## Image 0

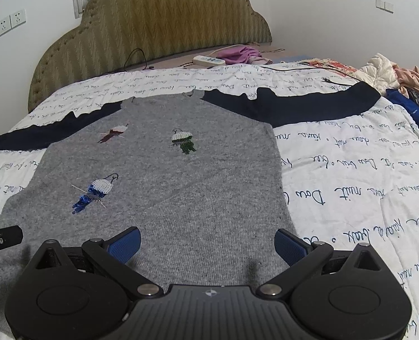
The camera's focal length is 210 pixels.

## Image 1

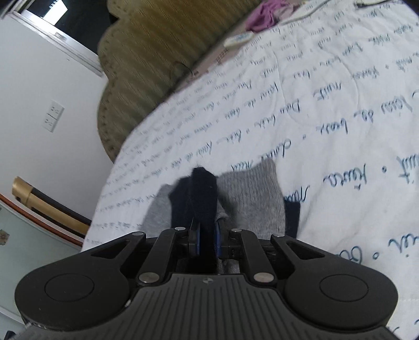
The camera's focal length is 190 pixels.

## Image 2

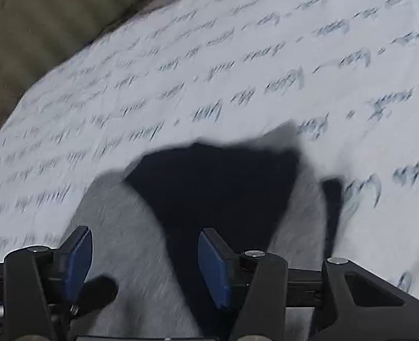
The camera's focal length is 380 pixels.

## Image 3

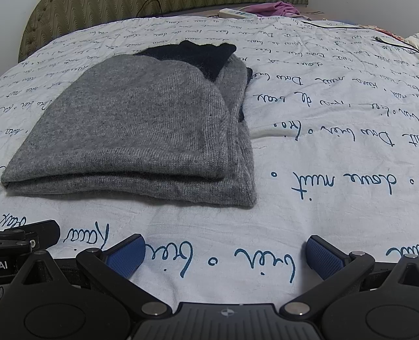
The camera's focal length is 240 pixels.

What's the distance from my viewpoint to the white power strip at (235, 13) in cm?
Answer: The scene depth at the white power strip at (235, 13) is 85.1cm.
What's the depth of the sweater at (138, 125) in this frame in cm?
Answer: Along the camera's viewing axis, the sweater at (138, 125) is 19.2cm out.
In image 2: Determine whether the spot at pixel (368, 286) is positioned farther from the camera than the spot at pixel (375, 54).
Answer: no
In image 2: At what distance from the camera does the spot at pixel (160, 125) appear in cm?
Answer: Relative to the camera, the spot at pixel (160, 125) sits at a depth of 35.5cm.
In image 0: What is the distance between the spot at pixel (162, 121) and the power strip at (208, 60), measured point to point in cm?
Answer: The Euclidean distance from the spot at pixel (162, 121) to the power strip at (208, 60) measures 68.3cm.
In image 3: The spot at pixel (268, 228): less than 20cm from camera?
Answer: yes
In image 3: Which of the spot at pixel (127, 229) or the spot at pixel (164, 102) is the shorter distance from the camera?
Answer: From the camera's viewpoint, the closer of the spot at pixel (127, 229) and the spot at pixel (164, 102) is the spot at pixel (127, 229).
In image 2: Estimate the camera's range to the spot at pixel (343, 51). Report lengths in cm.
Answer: The spot at pixel (343, 51) has a depth from the camera of 27.6cm.
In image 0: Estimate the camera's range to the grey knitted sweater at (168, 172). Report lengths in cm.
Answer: From where the picture was taken, the grey knitted sweater at (168, 172) is about 27.8cm away.
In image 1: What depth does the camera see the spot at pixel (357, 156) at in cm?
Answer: The distance from the camera to the spot at pixel (357, 156) is 11.4cm.
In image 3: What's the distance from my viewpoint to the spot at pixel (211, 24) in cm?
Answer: The image puts the spot at pixel (211, 24) at a depth of 55.2cm.
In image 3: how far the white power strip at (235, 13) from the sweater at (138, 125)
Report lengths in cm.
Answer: Measured in 3D, the distance from the white power strip at (235, 13) to the sweater at (138, 125) is 91.7cm.
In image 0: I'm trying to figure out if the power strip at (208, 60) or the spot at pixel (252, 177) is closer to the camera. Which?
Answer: Of the power strip at (208, 60) and the spot at pixel (252, 177), the camera is closer to the spot at pixel (252, 177).
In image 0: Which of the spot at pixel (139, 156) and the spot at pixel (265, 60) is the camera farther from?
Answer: Comparing the spot at pixel (139, 156) with the spot at pixel (265, 60), the object at greater depth is the spot at pixel (265, 60).
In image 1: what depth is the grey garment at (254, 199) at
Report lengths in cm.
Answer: The camera sees the grey garment at (254, 199) at a depth of 16.7cm.
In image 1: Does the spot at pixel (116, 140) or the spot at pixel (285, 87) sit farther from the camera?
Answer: Of the pair the spot at pixel (116, 140) and the spot at pixel (285, 87), the one farther out is the spot at pixel (116, 140).
